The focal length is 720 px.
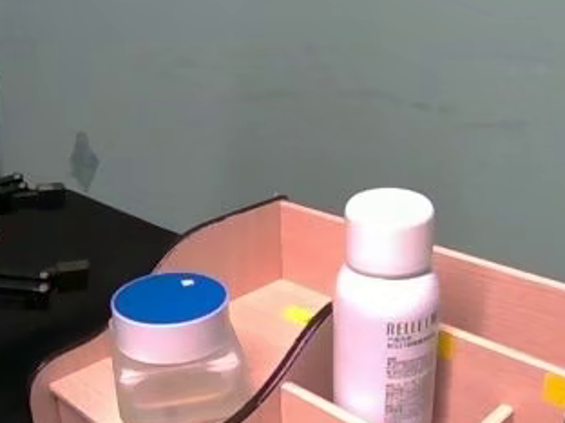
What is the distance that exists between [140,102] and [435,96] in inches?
14.38

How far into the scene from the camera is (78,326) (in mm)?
580

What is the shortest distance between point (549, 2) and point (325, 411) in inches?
11.34

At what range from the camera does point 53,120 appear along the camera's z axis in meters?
0.910

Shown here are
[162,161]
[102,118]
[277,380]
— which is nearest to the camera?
[277,380]

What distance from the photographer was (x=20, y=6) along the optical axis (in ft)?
2.908

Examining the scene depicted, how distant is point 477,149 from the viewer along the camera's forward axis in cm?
49.6

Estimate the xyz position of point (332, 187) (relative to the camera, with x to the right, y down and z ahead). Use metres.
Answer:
(0.041, -0.020, 0.599)

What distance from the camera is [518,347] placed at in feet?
1.166

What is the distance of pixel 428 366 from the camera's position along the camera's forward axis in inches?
11.68

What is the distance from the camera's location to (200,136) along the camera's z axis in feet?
2.320

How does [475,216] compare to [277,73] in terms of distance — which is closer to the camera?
[475,216]

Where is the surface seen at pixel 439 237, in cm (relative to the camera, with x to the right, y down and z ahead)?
(11.7, 2.0, 53.6)

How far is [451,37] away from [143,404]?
322mm

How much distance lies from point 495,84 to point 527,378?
23.9cm

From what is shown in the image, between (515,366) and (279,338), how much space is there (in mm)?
140

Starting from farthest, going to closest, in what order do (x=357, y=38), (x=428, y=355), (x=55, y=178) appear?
(x=55, y=178) > (x=357, y=38) > (x=428, y=355)

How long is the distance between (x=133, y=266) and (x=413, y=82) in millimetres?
331

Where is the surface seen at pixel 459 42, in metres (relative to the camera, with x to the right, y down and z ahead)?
(0.118, -0.113, 0.485)

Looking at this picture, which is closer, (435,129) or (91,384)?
(91,384)

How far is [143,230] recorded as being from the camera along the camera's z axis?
780mm

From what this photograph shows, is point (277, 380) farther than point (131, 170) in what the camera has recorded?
No

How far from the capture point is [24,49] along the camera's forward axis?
0.913 m
